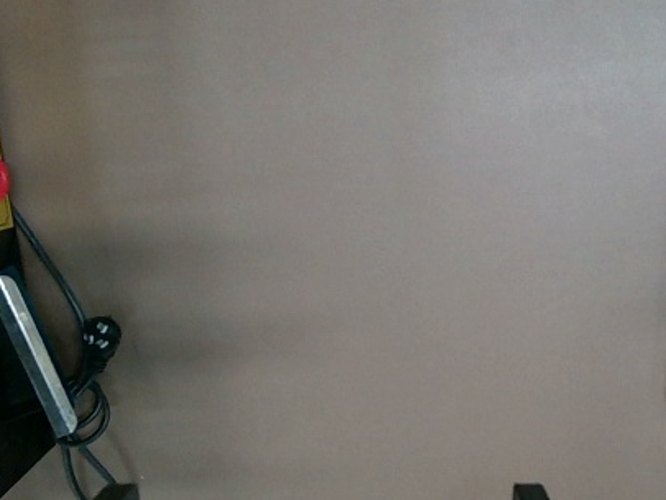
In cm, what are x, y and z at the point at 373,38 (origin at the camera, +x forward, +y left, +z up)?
(57.1, -3.7, 18.9)

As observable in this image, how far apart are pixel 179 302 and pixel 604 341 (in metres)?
0.418

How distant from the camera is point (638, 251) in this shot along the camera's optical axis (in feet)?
1.915

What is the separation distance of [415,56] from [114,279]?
354 millimetres

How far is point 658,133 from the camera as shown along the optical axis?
561 millimetres

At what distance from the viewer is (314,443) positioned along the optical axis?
647 millimetres

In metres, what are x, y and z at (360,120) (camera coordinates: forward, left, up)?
(0.585, -0.026, 0.118)

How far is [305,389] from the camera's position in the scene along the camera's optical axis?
638 mm

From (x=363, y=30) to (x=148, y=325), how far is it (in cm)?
34.6

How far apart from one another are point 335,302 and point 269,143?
0.162 metres

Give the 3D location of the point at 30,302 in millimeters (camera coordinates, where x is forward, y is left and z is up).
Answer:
(628, 285, -50)

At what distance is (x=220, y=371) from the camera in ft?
2.103

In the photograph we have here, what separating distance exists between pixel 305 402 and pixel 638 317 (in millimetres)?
341

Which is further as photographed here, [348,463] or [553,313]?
[348,463]

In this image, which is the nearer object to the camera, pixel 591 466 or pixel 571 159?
pixel 571 159

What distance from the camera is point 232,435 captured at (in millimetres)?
653

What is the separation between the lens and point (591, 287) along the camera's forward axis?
0.594 m

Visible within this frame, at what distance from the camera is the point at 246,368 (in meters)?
0.638

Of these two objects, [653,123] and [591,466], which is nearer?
[653,123]

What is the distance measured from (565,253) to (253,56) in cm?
34.1

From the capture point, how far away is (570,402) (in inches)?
24.35
